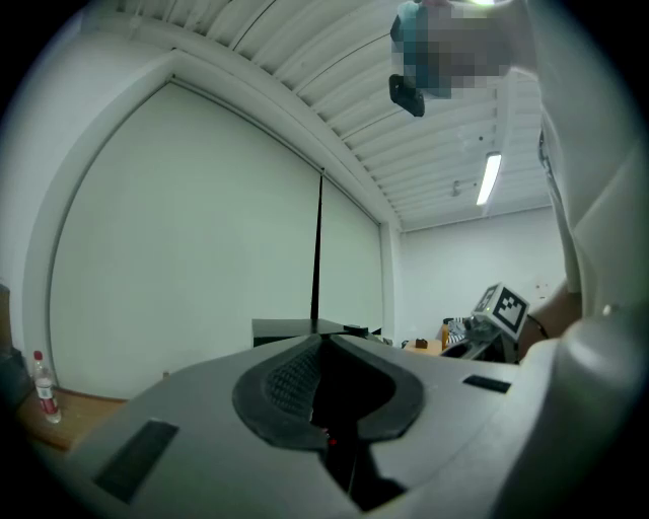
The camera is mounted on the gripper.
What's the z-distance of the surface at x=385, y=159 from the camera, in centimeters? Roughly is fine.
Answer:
181 centimeters
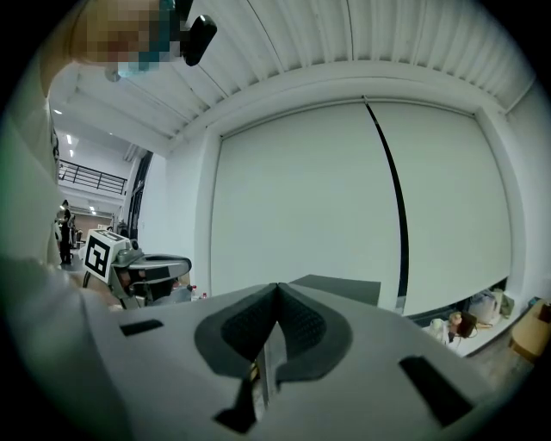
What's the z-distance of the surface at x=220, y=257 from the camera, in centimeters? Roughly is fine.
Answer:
125 centimeters
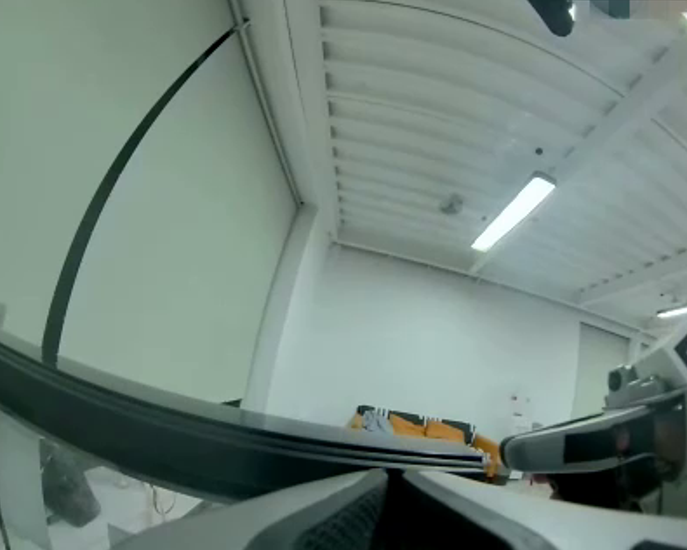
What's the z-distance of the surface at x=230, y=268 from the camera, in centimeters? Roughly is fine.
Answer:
182 centimeters
